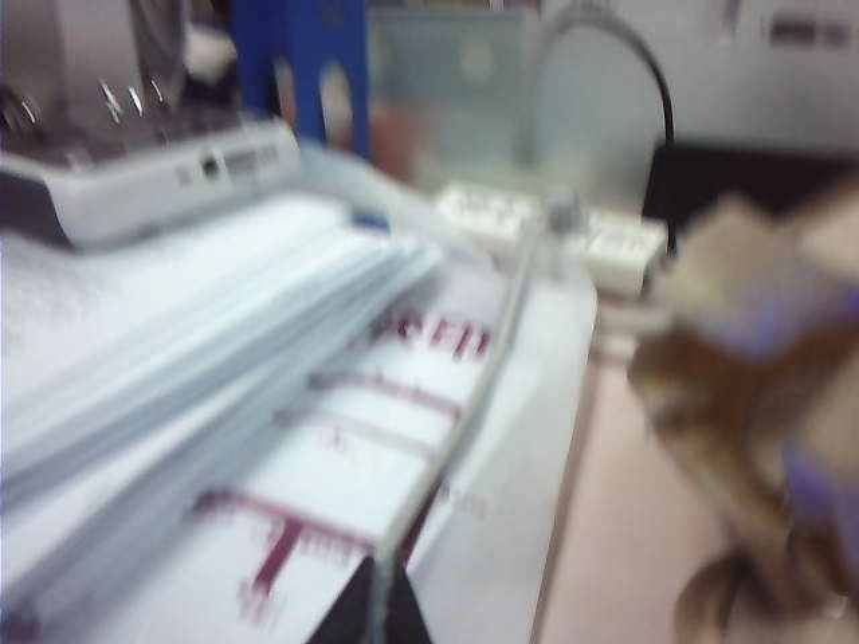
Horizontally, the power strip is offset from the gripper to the right.
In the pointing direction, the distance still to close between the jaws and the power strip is 364 mm.
